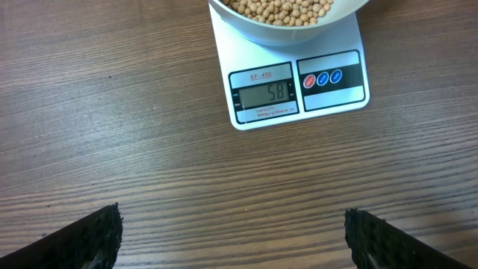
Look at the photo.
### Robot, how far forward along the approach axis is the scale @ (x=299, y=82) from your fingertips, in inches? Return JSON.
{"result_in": 7.3}

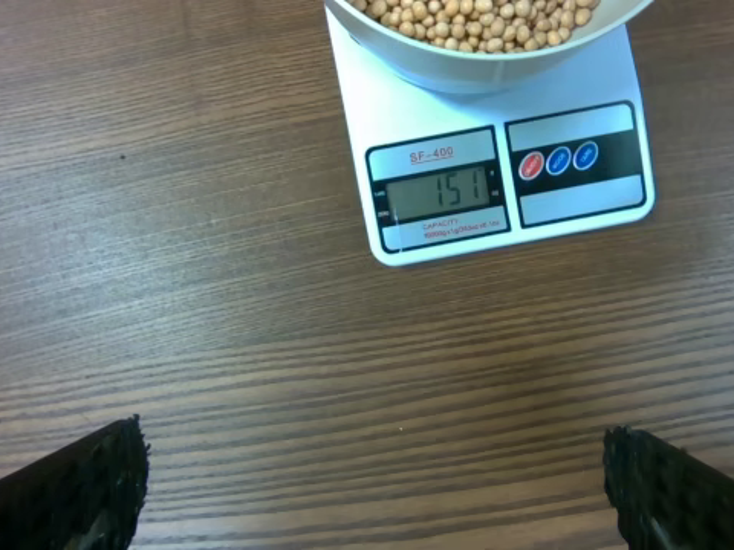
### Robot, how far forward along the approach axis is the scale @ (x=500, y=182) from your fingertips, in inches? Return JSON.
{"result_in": 7.1}

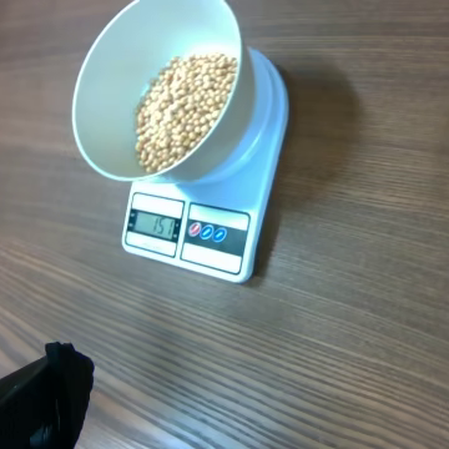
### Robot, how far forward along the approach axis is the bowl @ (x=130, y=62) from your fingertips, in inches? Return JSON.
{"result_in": 13.0}

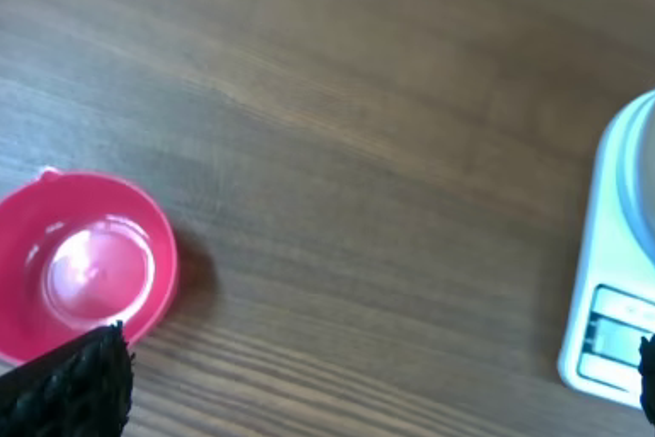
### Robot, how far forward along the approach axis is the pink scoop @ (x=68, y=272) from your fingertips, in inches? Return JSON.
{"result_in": 5.9}

